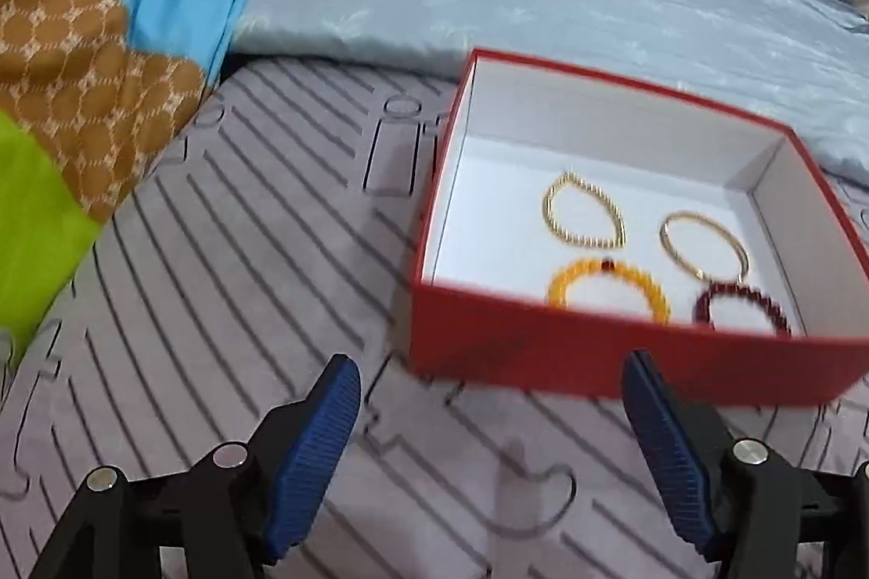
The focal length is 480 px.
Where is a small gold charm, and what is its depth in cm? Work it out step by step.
Location: (585, 186)
Edges: (545, 193), (625, 241)
Apparent size = √((625 − 545)² + (241 − 193)²) = 93 px
Actual size ≈ 5.5 cm
Depth = focal length × actual size / apparent size = 480 × 5.5 / 93 = 28.4 cm
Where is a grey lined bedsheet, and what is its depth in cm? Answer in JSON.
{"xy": [484, 529], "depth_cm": 15.4}
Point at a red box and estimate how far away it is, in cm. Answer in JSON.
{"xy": [524, 123], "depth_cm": 30.8}
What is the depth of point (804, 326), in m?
0.242
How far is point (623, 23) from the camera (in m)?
0.436
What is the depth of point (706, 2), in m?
0.590
